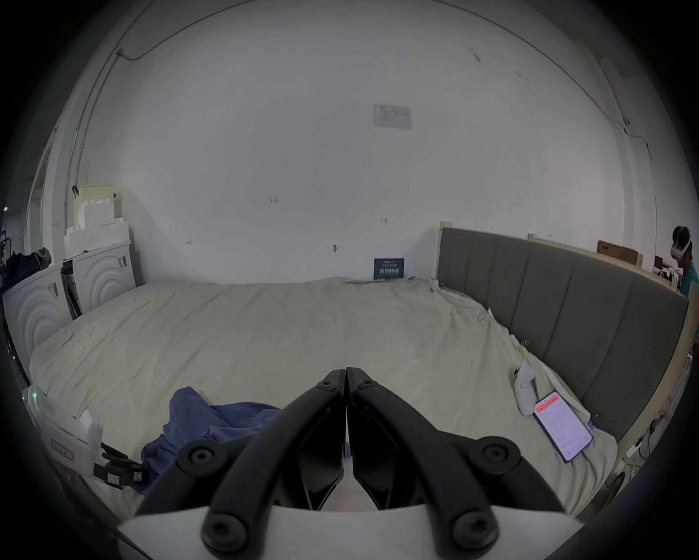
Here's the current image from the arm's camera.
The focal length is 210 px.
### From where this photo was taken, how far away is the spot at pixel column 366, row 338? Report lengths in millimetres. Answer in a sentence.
In this image, the depth of the spot at pixel column 366, row 338 is roughly 569mm.

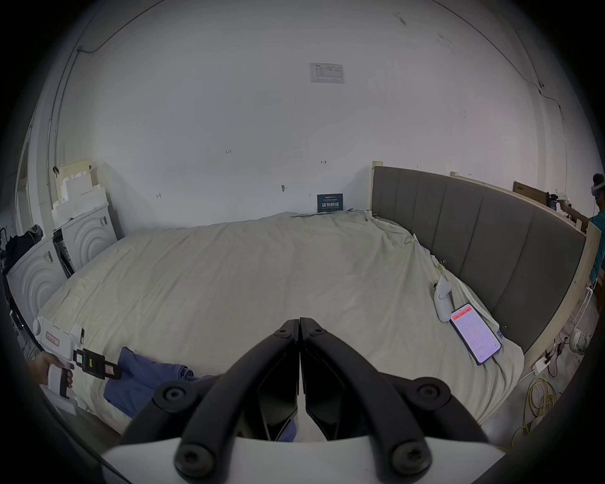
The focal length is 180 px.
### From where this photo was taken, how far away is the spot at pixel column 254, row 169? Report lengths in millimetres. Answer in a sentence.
In this image, the depth of the spot at pixel column 254, row 169 is roughly 1073mm.

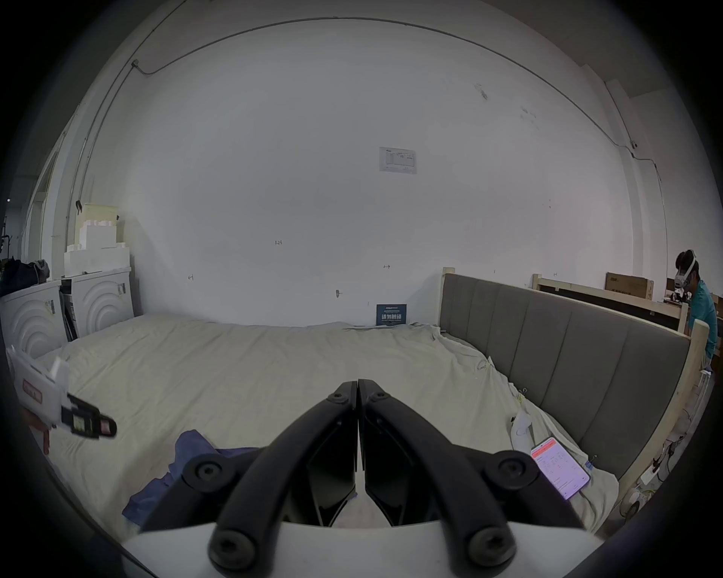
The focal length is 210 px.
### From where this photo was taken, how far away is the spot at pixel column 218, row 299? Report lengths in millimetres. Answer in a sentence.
In this image, the depth of the spot at pixel column 218, row 299 is roughly 1144mm.

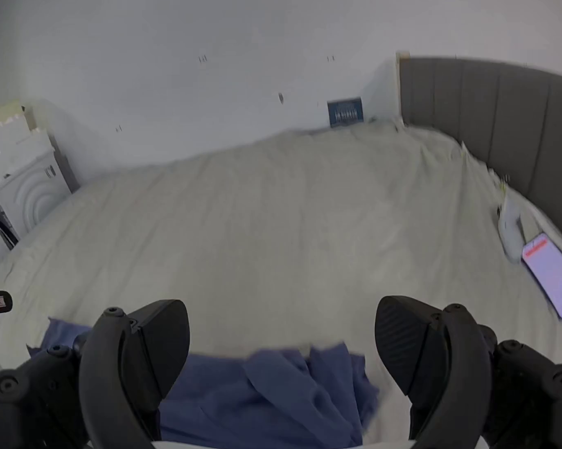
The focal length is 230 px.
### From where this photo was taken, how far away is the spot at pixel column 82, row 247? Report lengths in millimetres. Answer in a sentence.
In this image, the depth of the spot at pixel column 82, row 247 is roughly 579mm.

